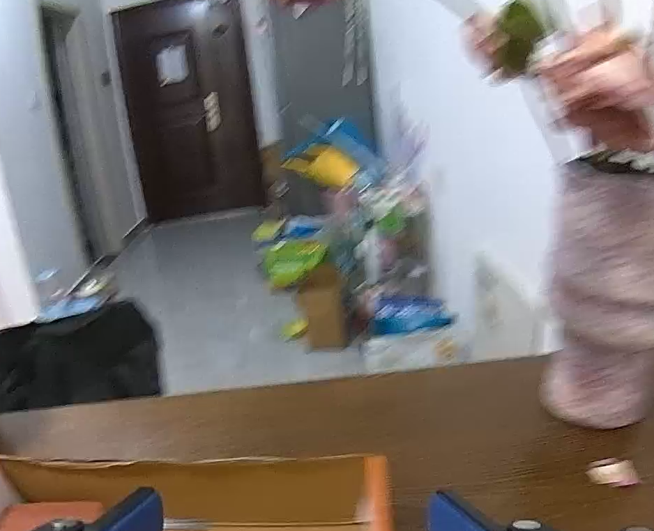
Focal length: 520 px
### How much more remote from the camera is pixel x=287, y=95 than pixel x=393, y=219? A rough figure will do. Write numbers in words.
Three feet

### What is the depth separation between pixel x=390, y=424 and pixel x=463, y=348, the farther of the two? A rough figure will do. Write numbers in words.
Four feet

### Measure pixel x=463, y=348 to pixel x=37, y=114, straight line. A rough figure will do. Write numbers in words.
Nine feet

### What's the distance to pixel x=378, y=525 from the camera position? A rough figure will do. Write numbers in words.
One foot

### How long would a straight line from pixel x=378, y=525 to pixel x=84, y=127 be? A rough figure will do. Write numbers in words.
Thirteen feet

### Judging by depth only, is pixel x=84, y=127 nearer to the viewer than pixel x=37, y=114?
No

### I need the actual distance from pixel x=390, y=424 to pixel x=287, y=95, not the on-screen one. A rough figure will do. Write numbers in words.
Eight feet

